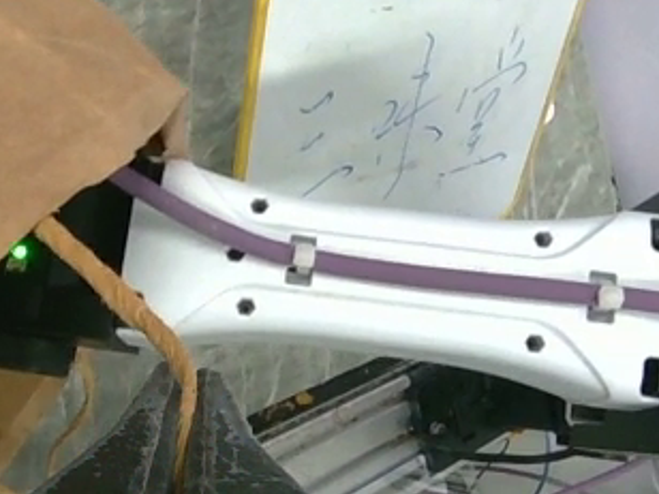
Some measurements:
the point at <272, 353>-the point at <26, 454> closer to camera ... The point at <26, 454>.
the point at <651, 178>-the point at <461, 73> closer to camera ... The point at <461, 73>.
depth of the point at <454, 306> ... 274 millimetres.
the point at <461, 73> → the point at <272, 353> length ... 221 millimetres.
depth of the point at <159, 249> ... 269 millimetres.
